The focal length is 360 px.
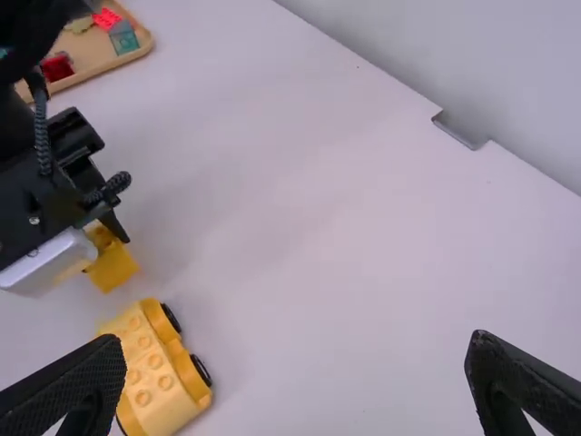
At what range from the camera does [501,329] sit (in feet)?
0.95

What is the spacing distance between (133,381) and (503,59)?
447mm

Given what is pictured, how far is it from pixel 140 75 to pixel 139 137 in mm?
115

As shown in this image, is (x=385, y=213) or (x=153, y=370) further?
(x=385, y=213)

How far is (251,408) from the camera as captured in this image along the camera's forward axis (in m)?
0.26

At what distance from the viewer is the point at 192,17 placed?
0.54 meters

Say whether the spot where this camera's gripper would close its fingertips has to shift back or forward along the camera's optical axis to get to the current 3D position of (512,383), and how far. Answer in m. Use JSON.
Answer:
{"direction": "back", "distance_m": 0.020}

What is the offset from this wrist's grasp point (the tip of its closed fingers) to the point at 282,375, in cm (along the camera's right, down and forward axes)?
(-0.7, 8.2, 17.5)

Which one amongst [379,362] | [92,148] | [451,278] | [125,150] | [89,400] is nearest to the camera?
[89,400]

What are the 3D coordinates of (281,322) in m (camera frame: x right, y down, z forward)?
(-0.008, 0.082, 0.291)

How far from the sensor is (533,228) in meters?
0.34

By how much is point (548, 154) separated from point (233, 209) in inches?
13.63

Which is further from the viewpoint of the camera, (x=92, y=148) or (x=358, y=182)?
(x=358, y=182)

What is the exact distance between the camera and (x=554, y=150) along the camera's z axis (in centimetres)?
37.9

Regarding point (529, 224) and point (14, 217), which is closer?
point (14, 217)

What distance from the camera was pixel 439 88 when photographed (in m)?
0.45

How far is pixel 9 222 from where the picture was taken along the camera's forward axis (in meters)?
0.18

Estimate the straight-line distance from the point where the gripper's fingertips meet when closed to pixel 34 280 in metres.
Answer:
0.16

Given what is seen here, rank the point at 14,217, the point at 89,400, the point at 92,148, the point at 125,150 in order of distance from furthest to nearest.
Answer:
the point at 125,150, the point at 92,148, the point at 14,217, the point at 89,400

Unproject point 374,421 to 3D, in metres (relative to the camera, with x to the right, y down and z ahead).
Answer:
(0.060, 0.144, 0.254)

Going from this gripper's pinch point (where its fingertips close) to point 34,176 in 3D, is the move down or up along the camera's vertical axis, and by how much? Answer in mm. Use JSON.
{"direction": "up", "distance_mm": 59}

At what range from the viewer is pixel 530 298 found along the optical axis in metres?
0.30

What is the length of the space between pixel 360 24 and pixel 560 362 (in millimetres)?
451

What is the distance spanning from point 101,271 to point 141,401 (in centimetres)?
10.2

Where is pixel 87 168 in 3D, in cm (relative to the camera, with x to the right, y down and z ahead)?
(-13.3, -3.5, 23.1)

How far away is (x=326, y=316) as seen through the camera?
0.966 ft

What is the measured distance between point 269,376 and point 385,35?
1.429 feet
